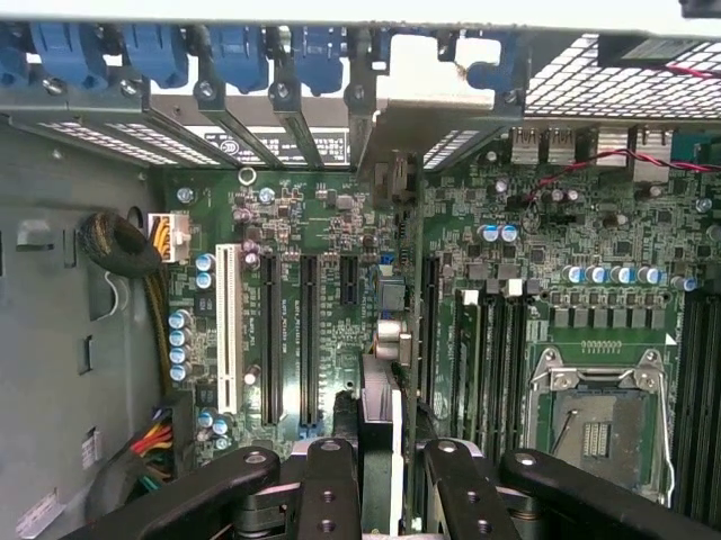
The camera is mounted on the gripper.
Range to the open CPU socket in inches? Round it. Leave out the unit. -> 9
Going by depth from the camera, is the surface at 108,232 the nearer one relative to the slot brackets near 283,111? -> no
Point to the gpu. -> 381,388
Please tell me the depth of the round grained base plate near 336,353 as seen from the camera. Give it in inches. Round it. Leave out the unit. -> not in the image
